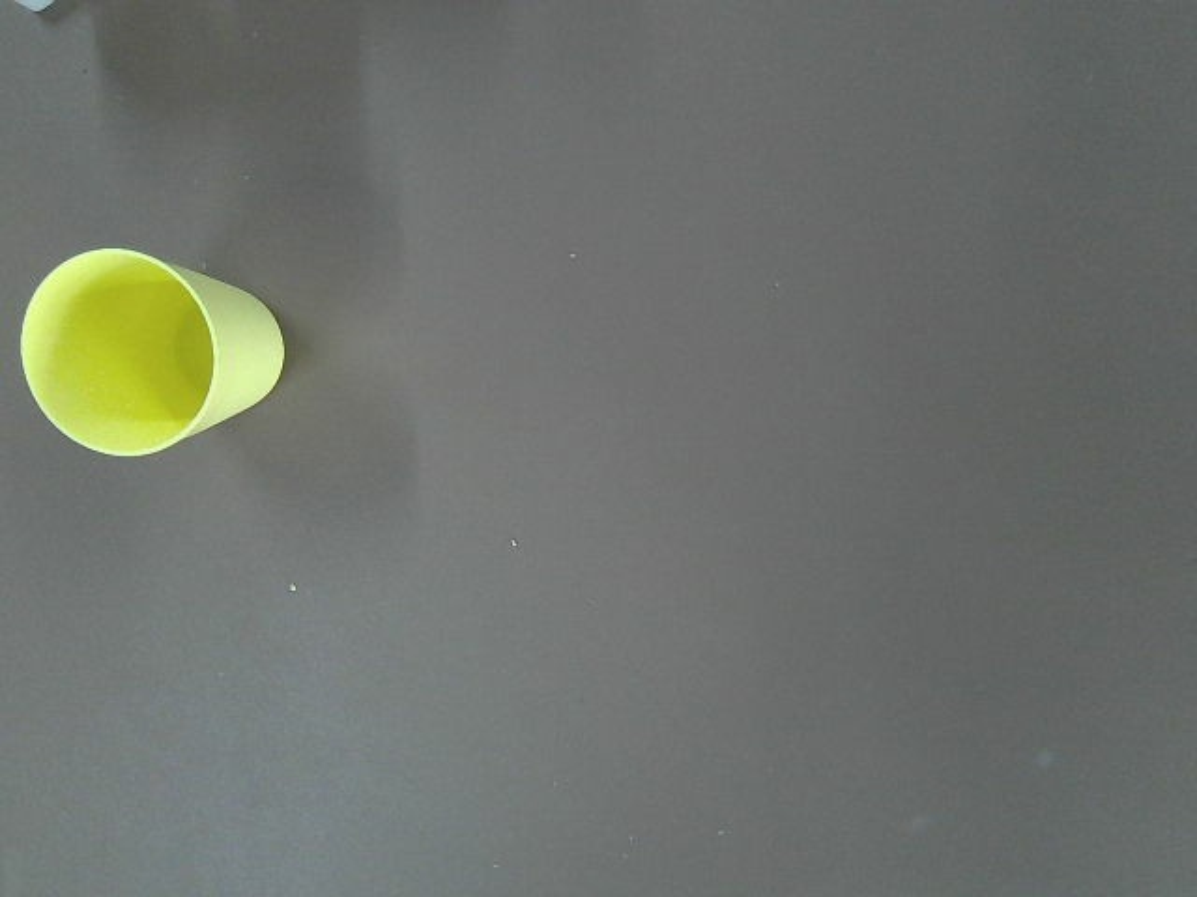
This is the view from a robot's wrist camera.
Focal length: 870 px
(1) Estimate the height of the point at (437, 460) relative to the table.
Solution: Roughly 0.000 m
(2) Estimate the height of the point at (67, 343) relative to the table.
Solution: Roughly 0.062 m
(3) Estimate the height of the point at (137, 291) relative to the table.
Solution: Roughly 0.036 m
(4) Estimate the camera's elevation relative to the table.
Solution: Roughly 0.384 m
